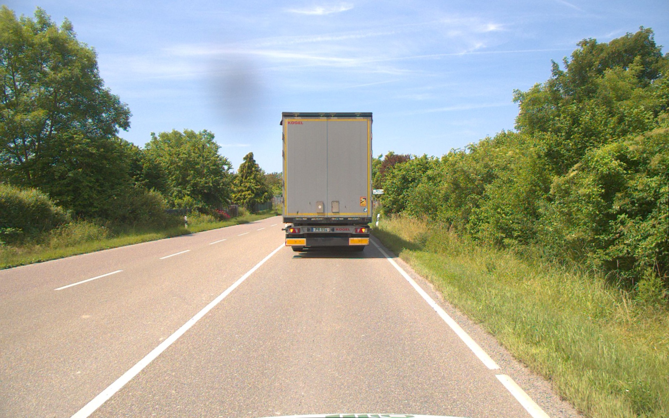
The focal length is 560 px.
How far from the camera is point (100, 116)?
28902mm

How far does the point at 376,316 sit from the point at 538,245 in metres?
8.39

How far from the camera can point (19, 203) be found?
21.0 m

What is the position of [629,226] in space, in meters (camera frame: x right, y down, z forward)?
(4.67, 0.32, 9.07)

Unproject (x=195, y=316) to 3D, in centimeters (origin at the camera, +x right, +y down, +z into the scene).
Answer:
(-199, 145, 776)

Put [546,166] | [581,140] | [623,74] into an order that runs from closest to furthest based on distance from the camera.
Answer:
[581,140], [546,166], [623,74]

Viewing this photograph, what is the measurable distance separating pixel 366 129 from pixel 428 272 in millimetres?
7176

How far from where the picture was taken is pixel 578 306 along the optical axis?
28.7 feet

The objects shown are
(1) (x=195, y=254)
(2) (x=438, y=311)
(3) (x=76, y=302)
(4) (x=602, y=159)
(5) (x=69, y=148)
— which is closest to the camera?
(2) (x=438, y=311)

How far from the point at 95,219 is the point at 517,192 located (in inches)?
779

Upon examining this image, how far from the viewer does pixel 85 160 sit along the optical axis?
88.6ft

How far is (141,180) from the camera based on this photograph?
3449 centimetres

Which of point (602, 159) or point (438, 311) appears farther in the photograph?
point (602, 159)

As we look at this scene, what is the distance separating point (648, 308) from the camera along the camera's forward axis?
8.98m

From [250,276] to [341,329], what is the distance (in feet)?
17.6

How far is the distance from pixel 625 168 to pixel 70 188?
24358mm

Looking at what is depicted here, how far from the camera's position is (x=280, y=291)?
9972 millimetres

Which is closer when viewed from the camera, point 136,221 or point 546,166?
point 546,166

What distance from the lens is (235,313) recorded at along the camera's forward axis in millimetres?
7921

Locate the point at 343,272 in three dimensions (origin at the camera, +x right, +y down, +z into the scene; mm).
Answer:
(76, 1444, 12697)

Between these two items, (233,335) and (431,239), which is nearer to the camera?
(233,335)

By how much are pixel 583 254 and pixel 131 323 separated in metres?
9.70

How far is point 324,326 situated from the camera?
23.6 ft
